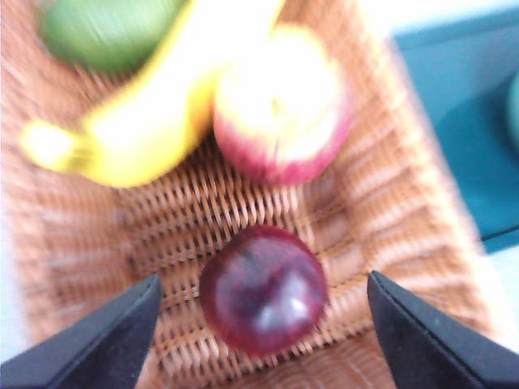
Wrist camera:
Fingertips to the green fruit at (106, 27), what's the distance in inches? Just the number. -> 6.3
how should the end effector move to reach the banana at (139, 121), relative to itself
Report lengths in inches. Just the number. Count right and up and forward as positive. -> [-2.4, 1.7, 2.7]
I want to know the distance between the gripper fingertips and the plum at (263, 290). Report lengths in inches. Just the number. -> 1.3
Forward gap along the approach axis between gripper tips and the red apple at (280, 106) in inches? Just the number. -> 2.7
Which way is the red apple at (280, 106) from the fingertips, left or right, and how far in inches? Just the number. Positive means right. -> 0.2
Quick one: in the hand's frame, is the red apple at (280, 106) up or down from the tool line, and how far in inches? Just the number. Positive means up. -> 2.0
